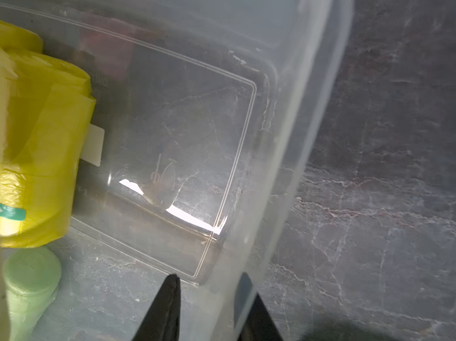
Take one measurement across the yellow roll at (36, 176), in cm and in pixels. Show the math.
Real size ~ 12.7 cm
Edge pixels: (29, 247), (48, 56)
Apparent size = sqrt((48 - 29)**2 + (247 - 56)**2) = 192 px
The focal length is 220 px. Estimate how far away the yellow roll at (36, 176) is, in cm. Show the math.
Distance from the camera = focal length * real size / apparent size = 220 * 12.7 / 192 = 14.6 cm
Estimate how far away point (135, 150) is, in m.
0.174
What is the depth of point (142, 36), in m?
0.153
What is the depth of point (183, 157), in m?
0.163
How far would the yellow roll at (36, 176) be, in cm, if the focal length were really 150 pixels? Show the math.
Distance from the camera = focal length * real size / apparent size = 150 * 12.7 / 192 = 9.9 cm
